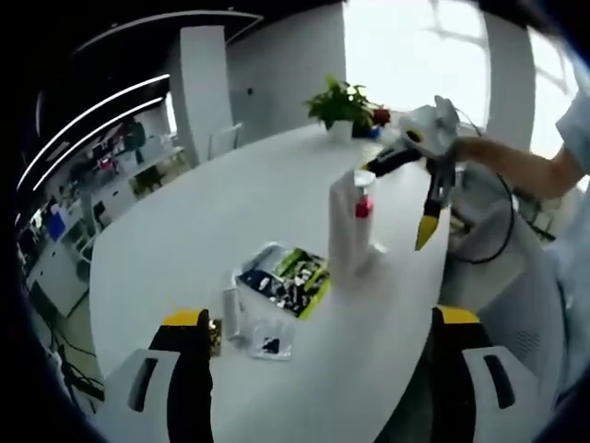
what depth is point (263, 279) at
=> 12.5 inches
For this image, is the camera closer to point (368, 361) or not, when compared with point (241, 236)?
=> yes
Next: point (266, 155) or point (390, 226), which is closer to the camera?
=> point (390, 226)
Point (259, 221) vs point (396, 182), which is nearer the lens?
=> point (259, 221)
